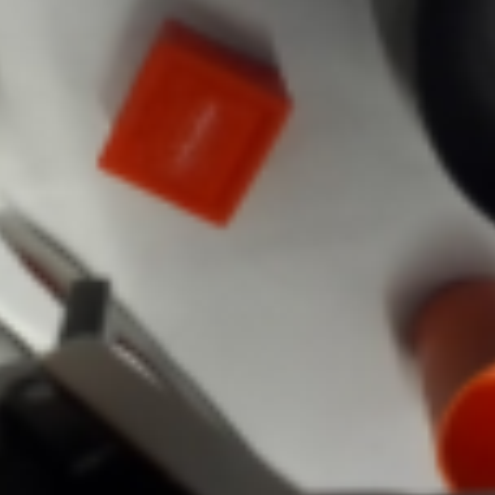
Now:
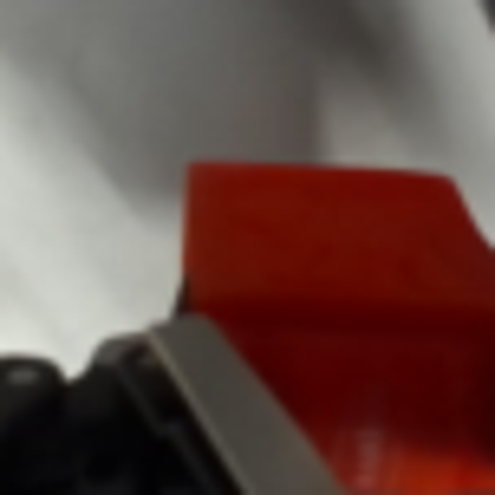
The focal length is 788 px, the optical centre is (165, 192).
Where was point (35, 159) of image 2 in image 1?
[58, 25]
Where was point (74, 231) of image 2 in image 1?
[69, 82]
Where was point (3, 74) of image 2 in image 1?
out of view
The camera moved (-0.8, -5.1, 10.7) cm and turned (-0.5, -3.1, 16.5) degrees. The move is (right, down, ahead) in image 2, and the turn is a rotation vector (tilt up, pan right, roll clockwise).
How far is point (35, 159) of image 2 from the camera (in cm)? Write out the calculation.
In image 1: (58, 25)
Lens distortion: small
With the camera's turn undone = (58, 25) rotated by (0.5, 3.1, -16.5) degrees = (57, 50)
Parallax in y = 50 - 159 = -109 px
Pixels from centre = 50 - 192 = -142 px
Depth = (focal length × move down - pixels from centre × move ahead) / parallax = (788 × (-5.1) - (-142) × 10.7) / (-109) = (-4018.8 - (-1519.4)) / (-109) = -2499.4 / (-109) = 22.9 cm
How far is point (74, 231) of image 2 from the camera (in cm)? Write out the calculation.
In image 1: (69, 82)
Lens distortion: small
With the camera's turn undone = (69, 82) rotated by (0.5, 3.1, -16.5) degrees = (83, 101)
Parallax in y = 101 - 231 = -130 px
Pixels from centre = 101 - 192 = -91 px
Depth = (focal length × move down - pixels from centre × move ahead) / parallax = (788 × (-5.1) - (-91) × 10.7) / (-130) = (-4018.8 - (-973.7)) / (-130) = -3045.1 / (-130) = 23.4 cm
